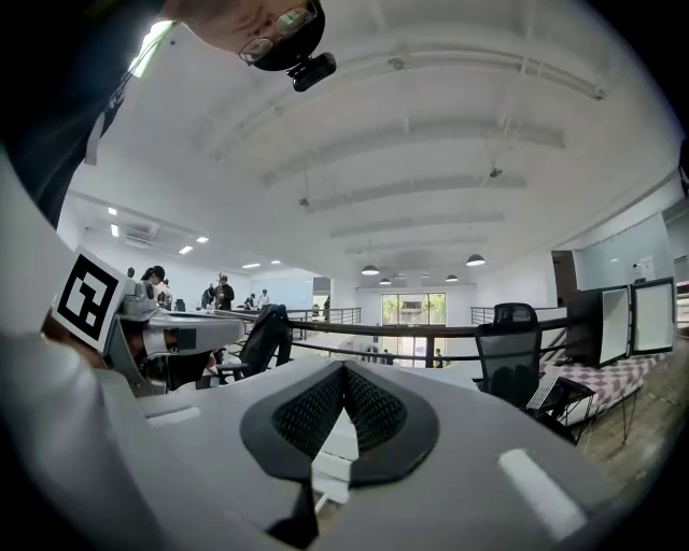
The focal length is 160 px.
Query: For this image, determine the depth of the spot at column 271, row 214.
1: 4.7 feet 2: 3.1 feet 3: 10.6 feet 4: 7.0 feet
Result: 3: 10.6 feet
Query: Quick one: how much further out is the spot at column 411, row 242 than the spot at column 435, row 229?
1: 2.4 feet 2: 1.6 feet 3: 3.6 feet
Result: 1: 2.4 feet
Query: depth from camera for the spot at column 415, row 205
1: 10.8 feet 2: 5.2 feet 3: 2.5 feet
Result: 1: 10.8 feet
